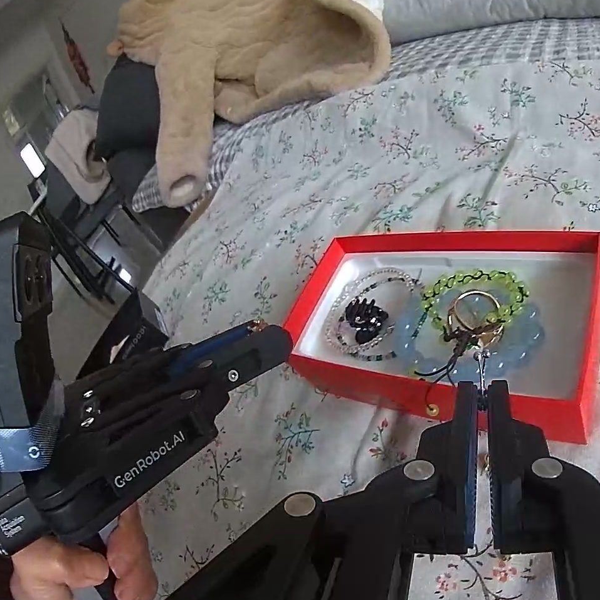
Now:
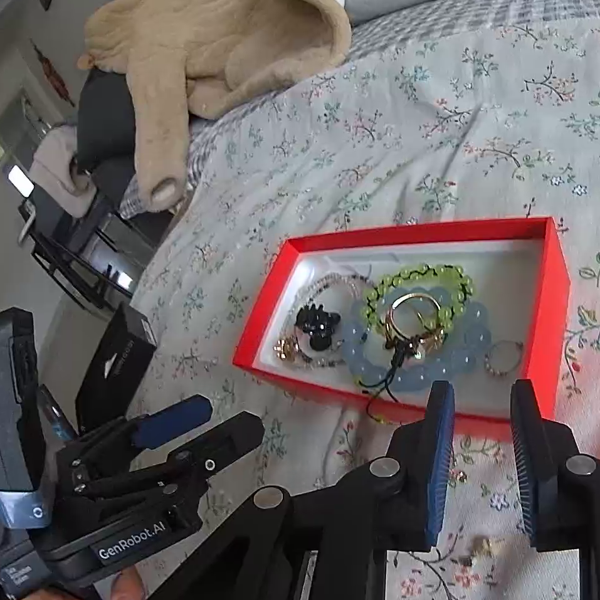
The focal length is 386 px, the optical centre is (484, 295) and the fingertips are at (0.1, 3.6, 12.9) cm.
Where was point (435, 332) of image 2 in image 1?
[495, 327]
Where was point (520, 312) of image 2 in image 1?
[572, 316]
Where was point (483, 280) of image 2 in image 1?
[535, 286]
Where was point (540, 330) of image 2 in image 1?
[595, 329]
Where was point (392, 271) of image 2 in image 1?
[447, 273]
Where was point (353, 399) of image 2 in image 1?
[412, 385]
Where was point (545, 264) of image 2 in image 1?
[598, 273]
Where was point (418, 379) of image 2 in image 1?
[474, 372]
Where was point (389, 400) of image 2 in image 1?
[450, 386]
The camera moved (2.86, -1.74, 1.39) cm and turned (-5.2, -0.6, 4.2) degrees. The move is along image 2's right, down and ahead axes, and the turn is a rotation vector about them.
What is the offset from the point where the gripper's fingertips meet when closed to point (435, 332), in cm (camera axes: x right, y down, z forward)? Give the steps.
Same point in image 1: (495, 327)
Lens distortion: small
With the camera's turn undone = (495, 327) rotated by (5.2, 0.6, -4.2) degrees = (500, 291)
Parallax in x = 500 - 435 = 65 px
Pixels from centre = 500 - 484 = 16 px
Depth = (focal length × move right - pixels from centre × move ahead) / parallax = (386 × 2.86 - 16 × 1.39) / 65 = (1103.96 - 22.24) / 65 = 1081.72 / 65 = 16.6 cm
Right of the camera = (x - centre x) × depth / focal length = (435 - 484) × 16.6 / 386 = -2.1 cm
Down from the camera = (y - centre y) × depth / focal length = (332 - 295) × 16.6 / 386 = 1.6 cm
From the fingertips = (right, down, depth) - fingertips = (-2.1, 1.6, 16.6) - (0.1, 3.6, 12.9) = (-2.2, -2.0, 3.7) cm
If I closed now, would that point be between the fingertips? no
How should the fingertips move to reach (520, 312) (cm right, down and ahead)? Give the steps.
Same point in image 1: (572, 316)
Lens distortion: small
With the camera's turn undone = (572, 316) rotated by (5.2, 0.6, -4.2) degrees = (576, 274)
Parallax in x = 576 - 520 = 56 px
Pixels from centre = 576 - 484 = 92 px
Depth = (focal length × move right - pixels from centre × move ahead) / parallax = (386 × 2.86 - 92 × 1.39) / 56 = (1103.96 - 127.88) / 56 = 976.08 / 56 = 17.4 cm
Right of the camera = (x - centre x) × depth / focal length = (520 - 484) × 17.4 / 386 = 1.6 cm
Down from the camera = (y - centre y) × depth / focal length = (312 - 295) × 17.4 / 386 = 0.8 cm
From the fingertips = (right, down, depth) - fingertips = (1.6, 0.8, 17.4) - (0.1, 3.6, 12.9) = (1.5, -2.8, 4.5) cm
If I closed now, would that point be between the fingertips? no
